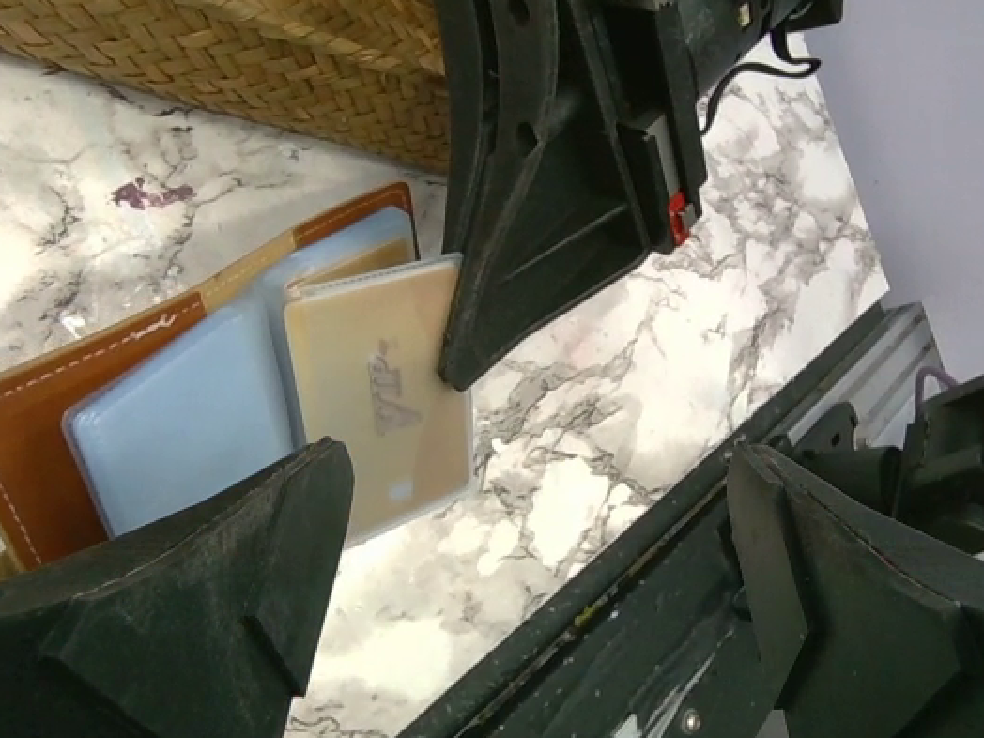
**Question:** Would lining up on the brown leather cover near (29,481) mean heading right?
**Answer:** no

